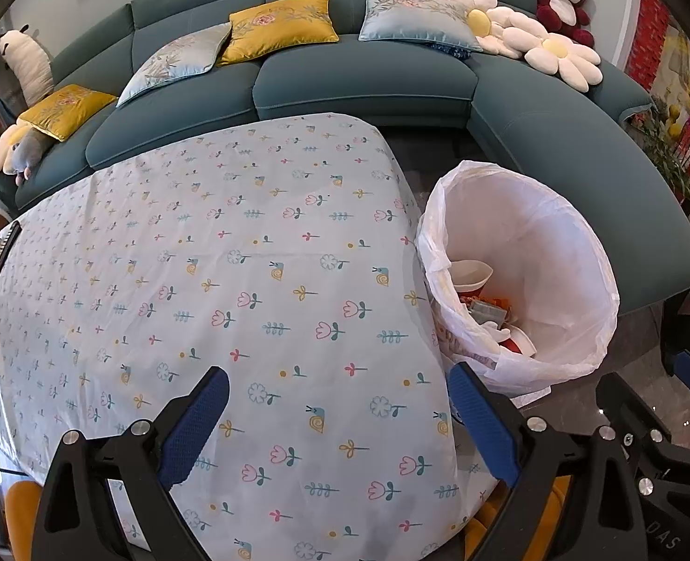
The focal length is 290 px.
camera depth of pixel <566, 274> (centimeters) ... 30.5
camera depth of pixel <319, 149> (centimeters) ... 36.3
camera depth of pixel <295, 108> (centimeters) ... 73.5
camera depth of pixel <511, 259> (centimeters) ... 38.8
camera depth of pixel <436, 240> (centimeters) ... 24.0
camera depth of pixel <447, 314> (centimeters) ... 21.4
